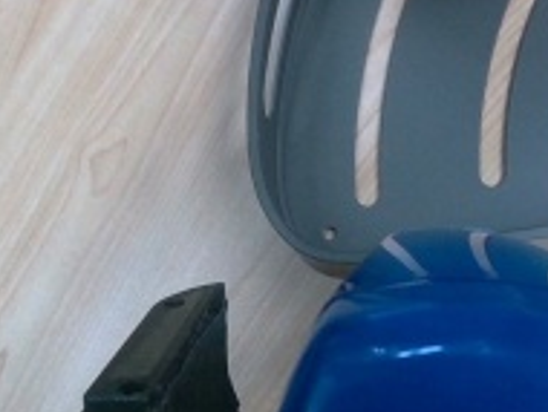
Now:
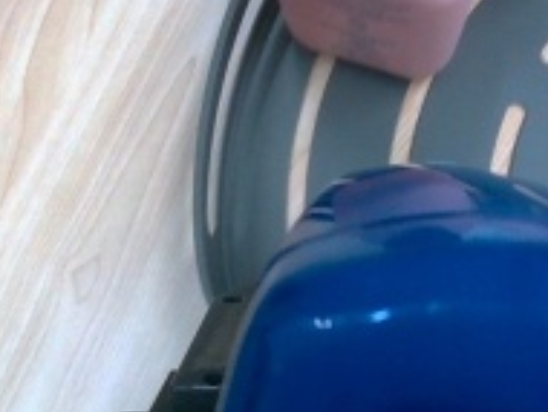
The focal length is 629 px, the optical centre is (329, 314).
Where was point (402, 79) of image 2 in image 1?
out of view
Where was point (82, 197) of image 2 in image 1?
[112, 68]
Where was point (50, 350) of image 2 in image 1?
[56, 247]
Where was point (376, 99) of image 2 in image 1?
out of view
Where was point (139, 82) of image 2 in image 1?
out of view
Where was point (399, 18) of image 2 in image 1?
out of view
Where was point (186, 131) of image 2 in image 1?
out of view
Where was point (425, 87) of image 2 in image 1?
out of view
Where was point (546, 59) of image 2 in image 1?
out of view
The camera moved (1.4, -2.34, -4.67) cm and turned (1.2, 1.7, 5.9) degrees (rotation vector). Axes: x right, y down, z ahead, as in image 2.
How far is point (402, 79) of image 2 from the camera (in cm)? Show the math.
Match in image 1: out of view, so can't triangulate
Depth by eye ≈ 25.4 cm
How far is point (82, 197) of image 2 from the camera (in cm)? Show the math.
Match in image 1: (112, 68)
Lens distortion: small
With the camera's turn undone = (112, 68) rotated by (-1.2, -1.7, -5.9) degrees = (69, 105)
Parallax in y = 105 − 197 = -92 px
Pixels from centre = 105 − 314 = -209 px
Depth = (focal length × move down − pixels from centre × move ahead) ÷ parallax = (629 × (-2.34) − (-209) × (-4.67)) ÷ (-92) = (-1471.86 − 976.03) ÷ (-92) = -2447.89 ÷ (-92) = 26.6 cm
